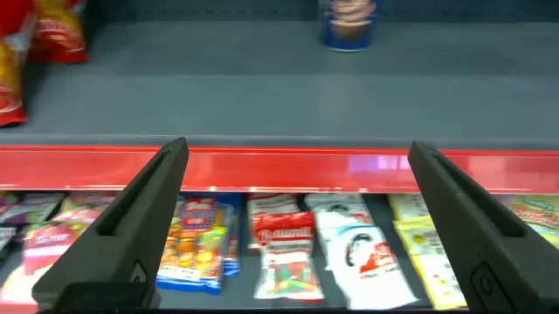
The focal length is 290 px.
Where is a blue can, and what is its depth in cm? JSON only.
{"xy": [348, 22], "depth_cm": 30.7}
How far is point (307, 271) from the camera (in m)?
0.487
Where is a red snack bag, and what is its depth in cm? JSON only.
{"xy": [58, 42], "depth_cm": 30.1}
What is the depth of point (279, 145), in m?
0.218
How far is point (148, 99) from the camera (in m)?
0.259
